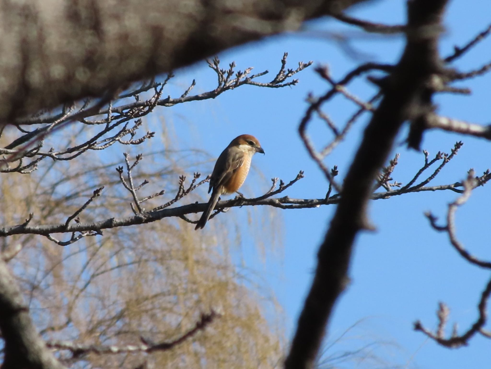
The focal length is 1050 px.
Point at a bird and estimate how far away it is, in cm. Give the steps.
Location: (230, 170)
Edges: (195, 229), (251, 136)
Size in pixels = sqrt((251 - 195)^2 + (229 - 136)^2) = 109 px
Actual size ≈ 18.0 cm
Distance from the camera = focal length * actual size / size in pixels = 1050 * 18.0 / 109 = 173.4 cm
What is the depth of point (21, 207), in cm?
183.1
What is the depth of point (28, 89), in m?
0.917
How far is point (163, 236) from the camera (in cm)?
182.6
